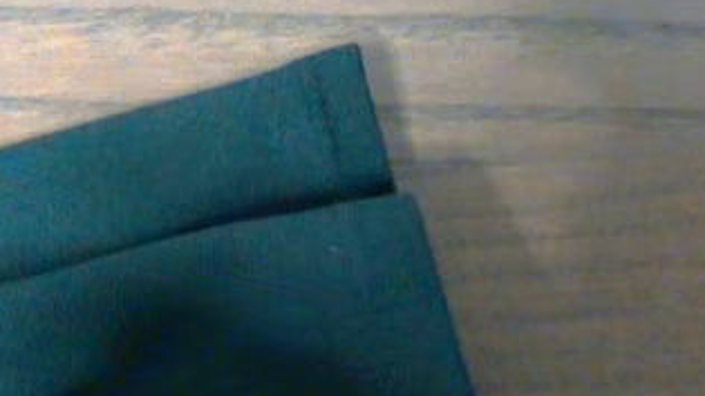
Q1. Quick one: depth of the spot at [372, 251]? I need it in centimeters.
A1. Roughly 11.6 cm

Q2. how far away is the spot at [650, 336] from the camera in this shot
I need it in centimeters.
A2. Roughly 11.4 cm

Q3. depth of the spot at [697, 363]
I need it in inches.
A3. Roughly 4.4 in

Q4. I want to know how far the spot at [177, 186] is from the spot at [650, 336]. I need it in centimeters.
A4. Roughly 7.9 cm

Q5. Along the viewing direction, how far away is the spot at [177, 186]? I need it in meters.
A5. Roughly 0.121 m

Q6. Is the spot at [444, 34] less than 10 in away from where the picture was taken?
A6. Yes

